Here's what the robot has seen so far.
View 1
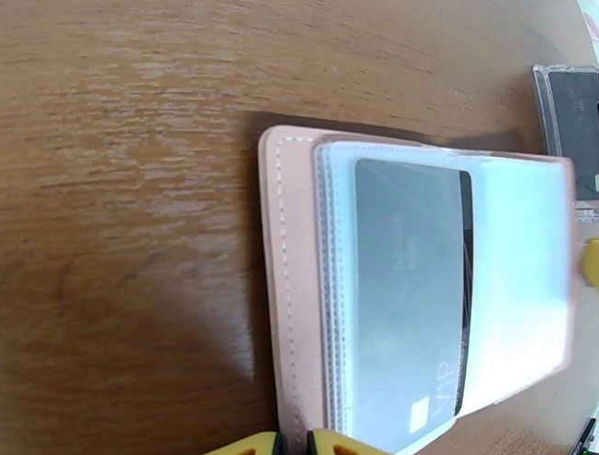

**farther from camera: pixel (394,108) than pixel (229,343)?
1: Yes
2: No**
1

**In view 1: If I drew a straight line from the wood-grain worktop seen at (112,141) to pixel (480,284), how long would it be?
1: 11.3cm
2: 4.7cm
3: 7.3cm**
1

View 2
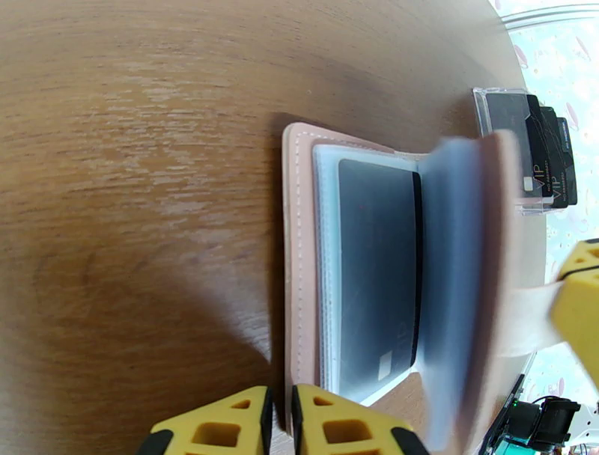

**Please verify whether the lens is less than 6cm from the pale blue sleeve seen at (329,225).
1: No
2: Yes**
1

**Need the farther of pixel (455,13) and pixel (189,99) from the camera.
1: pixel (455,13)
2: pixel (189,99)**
1

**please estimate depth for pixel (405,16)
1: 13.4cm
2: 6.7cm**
1

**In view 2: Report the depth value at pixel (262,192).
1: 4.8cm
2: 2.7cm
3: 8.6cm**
3

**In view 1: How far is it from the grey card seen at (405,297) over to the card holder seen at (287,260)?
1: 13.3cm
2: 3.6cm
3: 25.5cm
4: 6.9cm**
2

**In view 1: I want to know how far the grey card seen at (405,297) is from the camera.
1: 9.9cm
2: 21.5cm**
1

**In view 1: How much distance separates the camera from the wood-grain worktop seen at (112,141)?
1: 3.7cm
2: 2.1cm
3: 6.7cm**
3

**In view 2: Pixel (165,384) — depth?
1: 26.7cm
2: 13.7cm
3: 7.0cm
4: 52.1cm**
3

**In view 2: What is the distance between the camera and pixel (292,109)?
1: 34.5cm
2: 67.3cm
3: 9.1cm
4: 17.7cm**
3

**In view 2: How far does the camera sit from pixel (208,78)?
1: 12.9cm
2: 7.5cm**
2

